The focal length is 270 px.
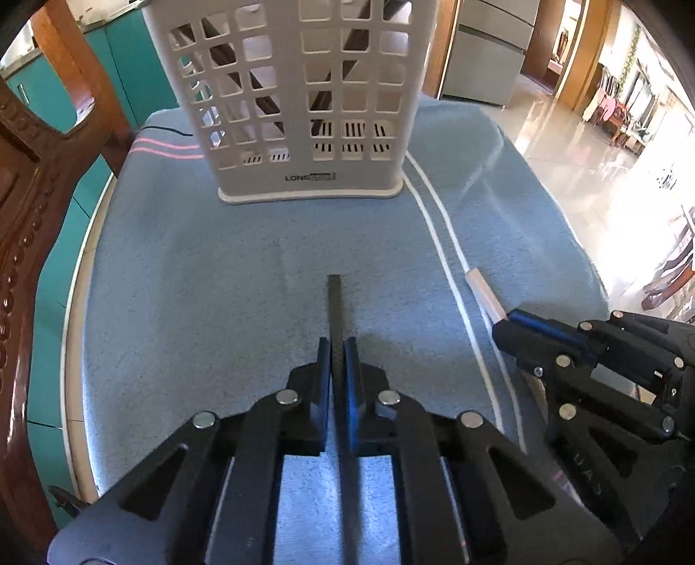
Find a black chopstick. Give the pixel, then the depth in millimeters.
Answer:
(335, 304), 140 millimeters

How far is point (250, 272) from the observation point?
15.1 cm

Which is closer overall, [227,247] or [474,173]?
[227,247]

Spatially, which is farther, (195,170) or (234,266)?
(195,170)

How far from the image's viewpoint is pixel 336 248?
158 mm

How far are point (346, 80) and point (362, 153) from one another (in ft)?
0.16

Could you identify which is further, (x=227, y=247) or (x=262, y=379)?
(x=227, y=247)

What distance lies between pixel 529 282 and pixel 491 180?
0.09m

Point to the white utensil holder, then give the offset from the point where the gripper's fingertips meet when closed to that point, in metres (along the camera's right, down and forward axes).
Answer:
[300, 100], offset (-0.018, -0.127, -0.017)

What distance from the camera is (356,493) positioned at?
0.09m

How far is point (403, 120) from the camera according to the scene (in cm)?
12.5

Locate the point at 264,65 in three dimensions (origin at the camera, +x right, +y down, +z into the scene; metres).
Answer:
(-0.034, -0.102, 0.093)

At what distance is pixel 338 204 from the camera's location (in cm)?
17.6

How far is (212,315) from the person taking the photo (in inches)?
5.39

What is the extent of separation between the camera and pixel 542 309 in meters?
0.14

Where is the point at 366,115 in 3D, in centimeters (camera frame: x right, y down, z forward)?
(1.6, -8.9, 12.3)

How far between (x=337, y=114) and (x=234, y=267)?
0.11 meters

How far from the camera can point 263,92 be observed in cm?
10.7

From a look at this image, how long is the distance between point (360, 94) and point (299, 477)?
189 millimetres

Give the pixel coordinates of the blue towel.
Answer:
[196,270]
